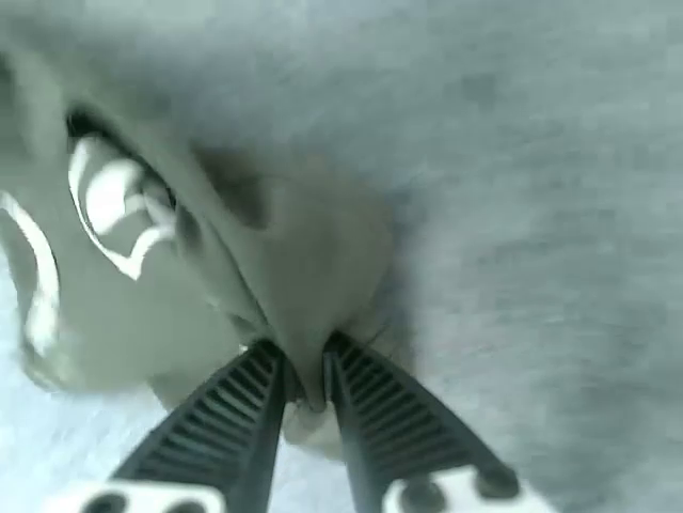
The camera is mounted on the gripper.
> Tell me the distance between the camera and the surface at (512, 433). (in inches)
Somewhere near 9.7 inches.
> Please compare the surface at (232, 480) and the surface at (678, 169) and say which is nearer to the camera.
The surface at (232, 480) is closer.
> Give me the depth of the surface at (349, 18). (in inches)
About 9.1 inches from the camera.
